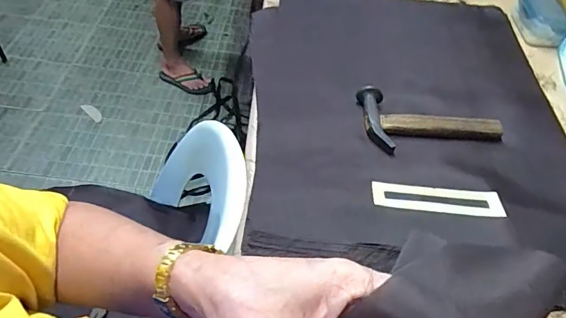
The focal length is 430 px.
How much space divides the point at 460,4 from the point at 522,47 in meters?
0.156

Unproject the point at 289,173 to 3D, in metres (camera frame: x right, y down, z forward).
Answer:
(0.009, 0.019, 0.560)

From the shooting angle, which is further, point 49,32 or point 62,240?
point 49,32

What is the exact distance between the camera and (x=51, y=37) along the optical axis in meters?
2.120

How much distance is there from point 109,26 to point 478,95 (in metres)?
2.072

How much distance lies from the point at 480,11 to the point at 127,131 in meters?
1.371

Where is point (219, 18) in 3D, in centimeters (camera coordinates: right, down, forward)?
(-36.2, -79.9, 242.8)

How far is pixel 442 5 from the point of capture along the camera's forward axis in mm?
878

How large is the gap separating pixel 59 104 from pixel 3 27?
720 millimetres

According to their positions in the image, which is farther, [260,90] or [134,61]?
[134,61]

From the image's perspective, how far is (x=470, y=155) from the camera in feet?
1.996

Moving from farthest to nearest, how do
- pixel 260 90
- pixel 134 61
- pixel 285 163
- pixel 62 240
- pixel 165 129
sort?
pixel 134 61, pixel 165 129, pixel 260 90, pixel 285 163, pixel 62 240

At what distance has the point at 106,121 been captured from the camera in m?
1.754

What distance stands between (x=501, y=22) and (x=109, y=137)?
4.652 ft

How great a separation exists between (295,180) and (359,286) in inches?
13.42

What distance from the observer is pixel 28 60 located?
6.565ft

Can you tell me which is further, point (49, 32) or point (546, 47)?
point (49, 32)

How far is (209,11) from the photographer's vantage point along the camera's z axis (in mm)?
2458

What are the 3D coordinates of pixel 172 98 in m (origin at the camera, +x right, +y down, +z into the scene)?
(-0.477, -0.262, 1.851)

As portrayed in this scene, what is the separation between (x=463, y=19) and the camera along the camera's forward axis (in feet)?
2.841

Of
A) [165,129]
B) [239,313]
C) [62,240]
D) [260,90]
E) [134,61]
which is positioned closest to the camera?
[239,313]

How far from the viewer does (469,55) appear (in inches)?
30.94

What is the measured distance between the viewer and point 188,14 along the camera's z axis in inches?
90.94
